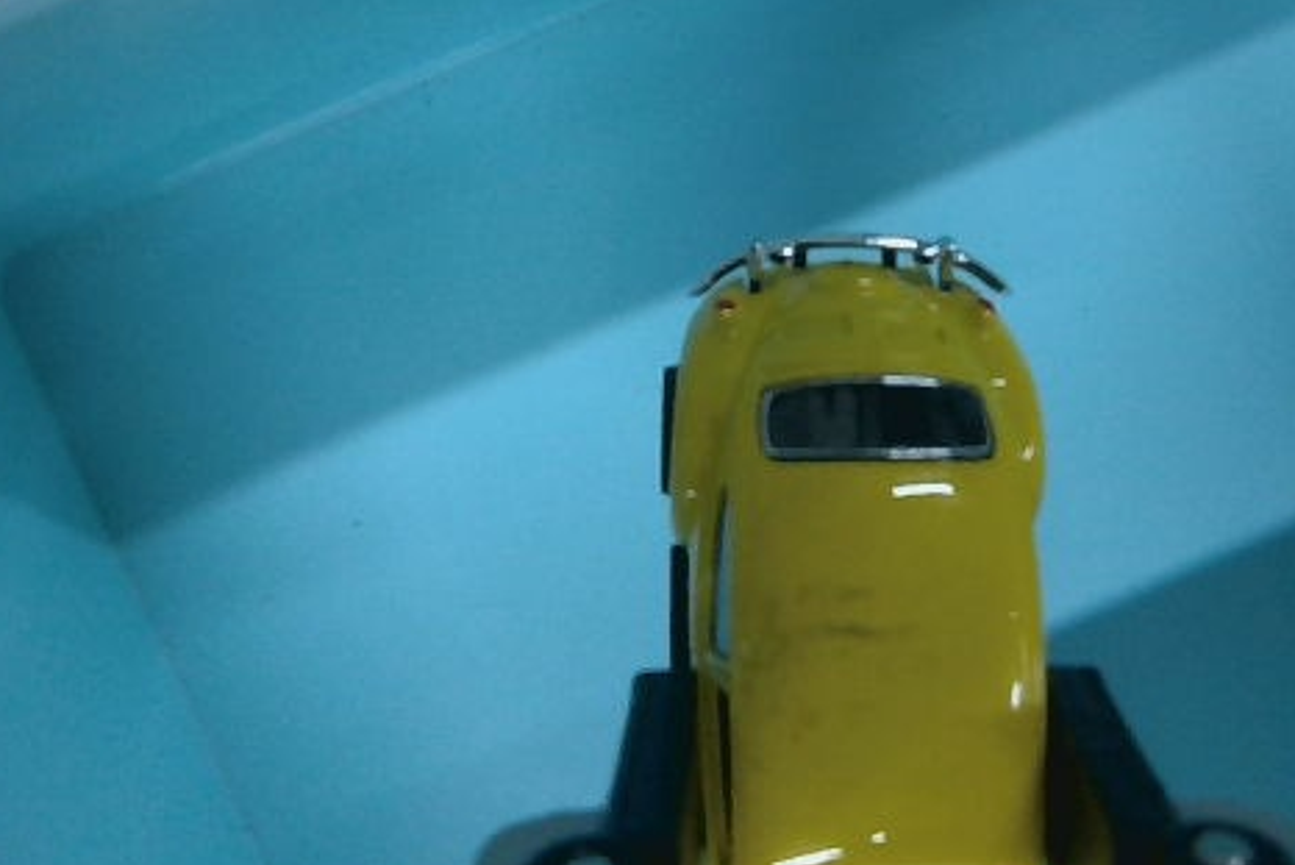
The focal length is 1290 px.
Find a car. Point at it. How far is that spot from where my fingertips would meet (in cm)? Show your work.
Where the fingertips would meet: pixel (864, 744), depth ≈ 16.0 cm
Car: pixel (854, 418), depth ≈ 14.4 cm
Forward = object depth - fingertip depth = 14.4 - 16.0 = -1.6 cm
Right of the fingertips ≈ -0.2 cm
Down from the fingertips ≈ -4.2 cm
Total distance = √(forward² + right² + down²) = √((-1.6)² + (-0.2)² + (-4.2)²) = 4.5 cm
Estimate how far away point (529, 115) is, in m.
0.265
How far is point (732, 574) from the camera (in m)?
0.139
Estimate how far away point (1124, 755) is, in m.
0.126
